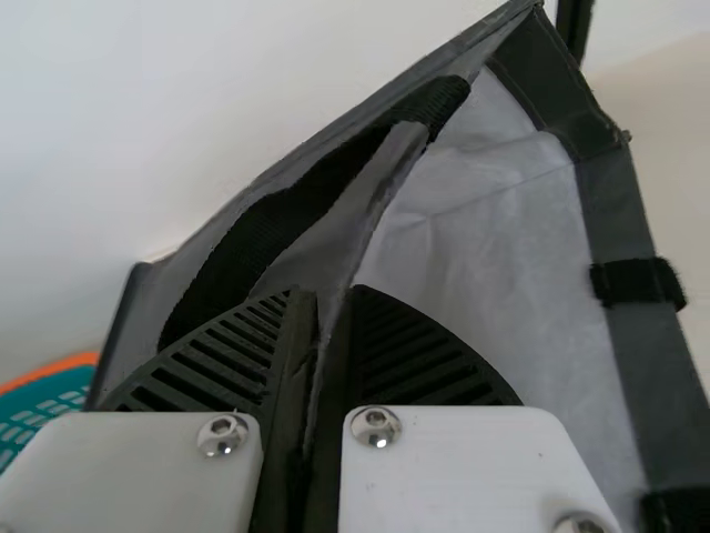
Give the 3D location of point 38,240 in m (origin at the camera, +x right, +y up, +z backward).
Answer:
(-0.379, 0.023, -0.512)

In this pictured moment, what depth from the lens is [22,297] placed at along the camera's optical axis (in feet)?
1.917

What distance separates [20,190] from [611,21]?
0.658 meters

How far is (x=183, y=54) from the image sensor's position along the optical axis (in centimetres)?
38.4

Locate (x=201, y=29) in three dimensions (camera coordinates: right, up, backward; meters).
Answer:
(-0.133, 0.199, -0.371)

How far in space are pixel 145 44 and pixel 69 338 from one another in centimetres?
52.4

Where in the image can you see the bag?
(498, 245)

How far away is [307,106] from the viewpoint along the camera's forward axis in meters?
0.457

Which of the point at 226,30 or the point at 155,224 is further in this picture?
the point at 155,224

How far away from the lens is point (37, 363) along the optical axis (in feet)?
2.374

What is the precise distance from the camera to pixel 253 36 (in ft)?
1.268

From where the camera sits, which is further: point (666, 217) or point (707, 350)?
point (666, 217)

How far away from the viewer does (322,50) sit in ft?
1.354

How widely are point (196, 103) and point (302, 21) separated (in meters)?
0.130

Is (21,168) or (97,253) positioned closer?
(21,168)

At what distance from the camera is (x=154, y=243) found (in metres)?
0.565

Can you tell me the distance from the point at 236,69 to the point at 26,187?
26.0cm

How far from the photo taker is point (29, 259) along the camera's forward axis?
1.746 feet
